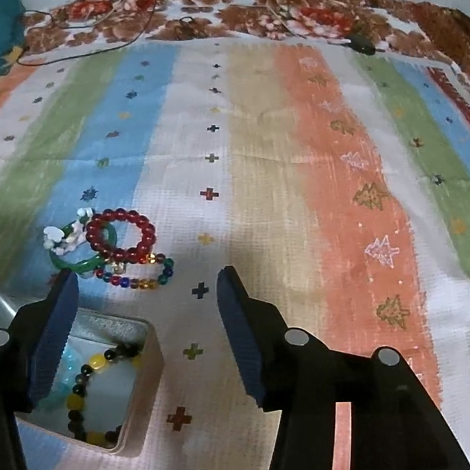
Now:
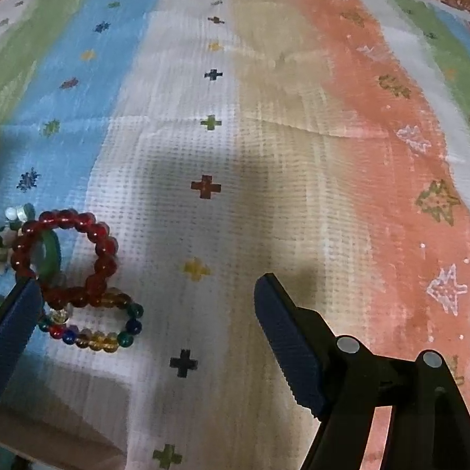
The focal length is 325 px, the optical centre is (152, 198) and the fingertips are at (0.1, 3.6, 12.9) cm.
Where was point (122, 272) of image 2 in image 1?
[158, 243]
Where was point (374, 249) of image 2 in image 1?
[321, 226]
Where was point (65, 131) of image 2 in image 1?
[113, 165]
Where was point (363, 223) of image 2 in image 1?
[313, 211]
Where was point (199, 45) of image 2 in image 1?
[203, 108]
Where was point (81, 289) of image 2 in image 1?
[133, 252]
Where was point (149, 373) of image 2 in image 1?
[178, 299]
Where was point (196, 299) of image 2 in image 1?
[206, 255]
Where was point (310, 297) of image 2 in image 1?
[278, 252]
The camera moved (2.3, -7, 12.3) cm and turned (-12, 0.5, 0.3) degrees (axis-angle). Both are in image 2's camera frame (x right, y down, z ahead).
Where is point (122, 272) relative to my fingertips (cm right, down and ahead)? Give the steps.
In image 1: (158, 243)
Lens distortion: small
Without the rotation = (158, 243) rotated by (12, -0.5, -0.3) degrees = (155, 175)
Disparity in y = 175 − 272 = -97 px
Pixels from centre = 175 − 198 = -23 px
Depth = (focal length × move down − pixels from centre × move ahead) ÷ disparity = (325 × (-7) − (-23) × 12.3) ÷ (-97) = (-2275 − (-282.9)) ÷ (-97) = -1992.1 ÷ (-97) = 20.5 cm
Right of the camera = (x − centre x) × depth ÷ focal length = (122 − 152) × 20.5 ÷ 325 = -1.9 cm
Down from the camera = (y − centre y) × depth ÷ focal length = (272 − 198) × 20.5 ÷ 325 = 4.7 cm
From the fingertips = (right, down, depth) − fingertips = (-1.9, 4.7, 20.5) − (0.1, 3.6, 12.9) = (-2.0, 1.1, 7.6) cm
Is that point where the fingertips would close? no
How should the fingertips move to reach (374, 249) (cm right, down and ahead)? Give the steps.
In image 1: (321, 226)
Lens distortion: too large to triangulate
Depth ≈ 17.8 cm
Right of the camera ≈ 14.8 cm
Down from the camera ≈ 3.4 cm
From the fingertips = (right, down, depth) − fingertips = (14.8, 3.4, 17.8) − (0.1, 3.6, 12.9) = (14.7, -0.2, 4.9) cm
Is that point where the fingertips would close? no
